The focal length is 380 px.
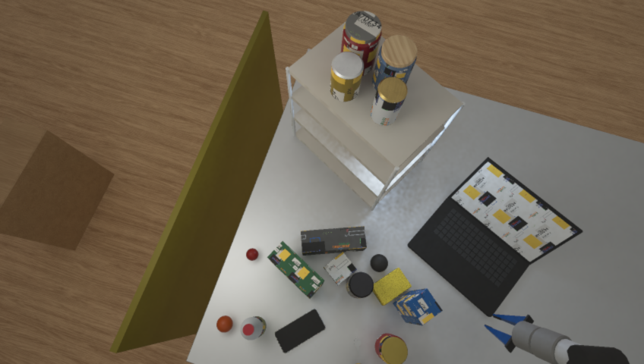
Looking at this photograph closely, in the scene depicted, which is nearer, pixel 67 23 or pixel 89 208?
pixel 89 208

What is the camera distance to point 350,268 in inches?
47.90

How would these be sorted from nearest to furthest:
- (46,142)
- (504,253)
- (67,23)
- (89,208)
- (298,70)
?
(298,70)
(504,253)
(46,142)
(89,208)
(67,23)

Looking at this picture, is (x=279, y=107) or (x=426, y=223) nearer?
(x=426, y=223)

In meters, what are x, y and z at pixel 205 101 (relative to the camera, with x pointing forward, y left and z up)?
(2.185, 0.665, 0.457)

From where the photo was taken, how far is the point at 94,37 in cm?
230.1

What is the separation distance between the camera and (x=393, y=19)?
7.848 ft

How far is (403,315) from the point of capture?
1159 millimetres

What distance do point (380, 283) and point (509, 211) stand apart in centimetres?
46.3

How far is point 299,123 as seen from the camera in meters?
1.24

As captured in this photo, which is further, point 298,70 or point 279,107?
point 279,107

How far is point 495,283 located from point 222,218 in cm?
105.5

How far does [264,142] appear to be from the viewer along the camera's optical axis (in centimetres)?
191.3

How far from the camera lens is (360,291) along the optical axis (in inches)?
43.96

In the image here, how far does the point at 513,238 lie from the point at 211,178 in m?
1.03

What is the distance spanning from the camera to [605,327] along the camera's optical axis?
47.49 inches

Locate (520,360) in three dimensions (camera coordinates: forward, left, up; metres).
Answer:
(1.171, -0.607, -0.547)

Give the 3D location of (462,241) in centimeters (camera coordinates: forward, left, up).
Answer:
(126.7, -46.3, -19.7)

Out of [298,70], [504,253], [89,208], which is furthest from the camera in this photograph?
[89,208]

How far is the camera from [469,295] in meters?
1.22

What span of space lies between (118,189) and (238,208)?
0.72 m

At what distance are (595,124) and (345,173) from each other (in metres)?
1.75

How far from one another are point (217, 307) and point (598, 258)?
1.25 meters
